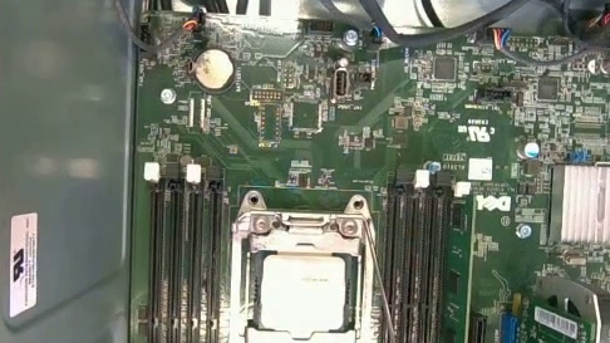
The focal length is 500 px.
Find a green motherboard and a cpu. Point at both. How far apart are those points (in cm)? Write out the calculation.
Green motherboard: at (314, 112), depth ~ 26.7 cm
Cpu: at (301, 294), depth ~ 26.2 cm
Difference in the image plane ~ 9.7 cm
Depth difference = 26.7 - 26.2 = 0.5 cm
Distance = sqrt(difference in the image plane**2 + depth difference**2) = sqrt(9.7**2 + 0.5**2) = 9.7 cm
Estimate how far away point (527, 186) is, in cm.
27.4
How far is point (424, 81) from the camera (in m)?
0.270
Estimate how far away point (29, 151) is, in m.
0.152
